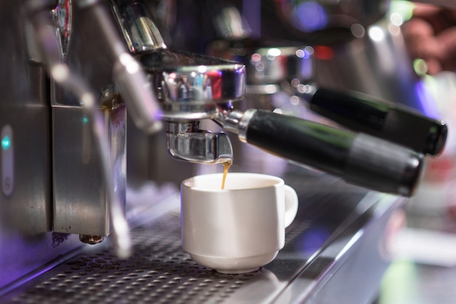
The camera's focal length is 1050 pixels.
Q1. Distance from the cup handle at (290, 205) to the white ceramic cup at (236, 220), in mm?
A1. ~76 millimetres

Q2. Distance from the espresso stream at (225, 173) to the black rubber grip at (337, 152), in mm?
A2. ~115 millimetres

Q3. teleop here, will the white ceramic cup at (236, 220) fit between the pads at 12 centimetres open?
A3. yes

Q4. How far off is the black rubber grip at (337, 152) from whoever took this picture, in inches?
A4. It's about 24.6 inches away.

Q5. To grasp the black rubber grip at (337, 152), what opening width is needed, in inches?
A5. I'd put it at 1.1 inches.

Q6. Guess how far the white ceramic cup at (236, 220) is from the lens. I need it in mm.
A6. I'd estimate 683 millimetres.

